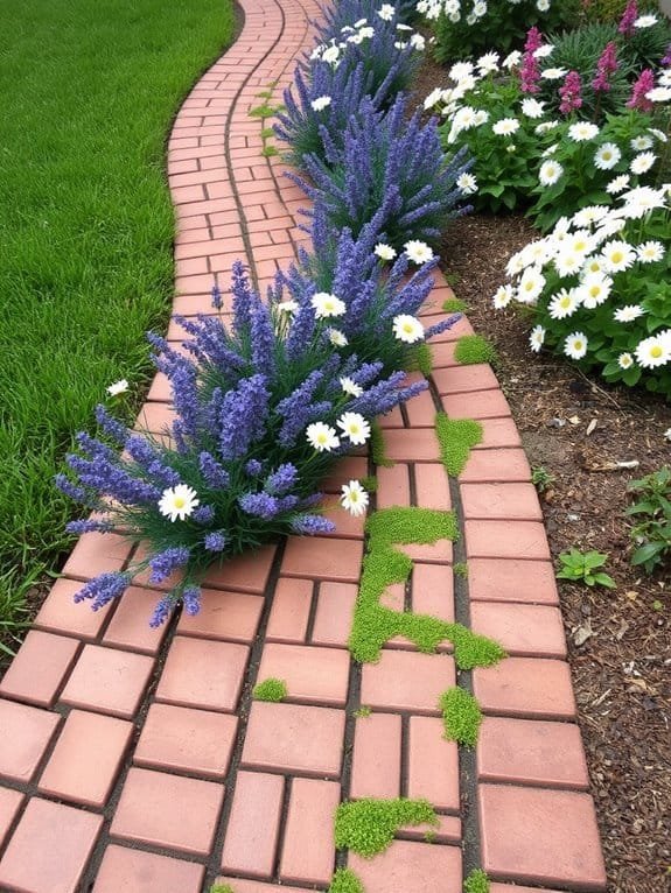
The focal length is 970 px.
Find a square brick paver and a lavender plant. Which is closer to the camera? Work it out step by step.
Square brick paver: at (168, 810), depth ≈ 170.5 cm
Lavender plant: at (231, 441), depth ≈ 190.7 cm
Depths: 170.5 < 190.7
Closer: square brick paver
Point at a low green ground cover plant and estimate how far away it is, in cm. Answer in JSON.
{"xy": [585, 568], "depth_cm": 200.3}
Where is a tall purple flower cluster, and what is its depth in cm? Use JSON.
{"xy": [390, 177], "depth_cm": 282.0}
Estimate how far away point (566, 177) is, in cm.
281.5
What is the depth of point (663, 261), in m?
2.358
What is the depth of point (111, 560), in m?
2.083
